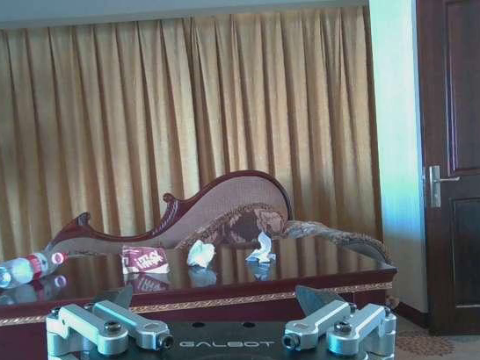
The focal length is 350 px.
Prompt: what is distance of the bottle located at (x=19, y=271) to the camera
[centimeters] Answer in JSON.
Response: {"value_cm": 79.6}

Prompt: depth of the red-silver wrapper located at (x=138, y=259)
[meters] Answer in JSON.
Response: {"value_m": 0.821}

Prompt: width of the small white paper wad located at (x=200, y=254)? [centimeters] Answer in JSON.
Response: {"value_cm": 6.0}

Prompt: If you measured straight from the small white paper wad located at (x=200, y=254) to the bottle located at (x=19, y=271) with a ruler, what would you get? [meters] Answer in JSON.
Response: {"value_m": 0.426}

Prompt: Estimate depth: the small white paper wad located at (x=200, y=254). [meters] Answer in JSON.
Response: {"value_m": 0.840}

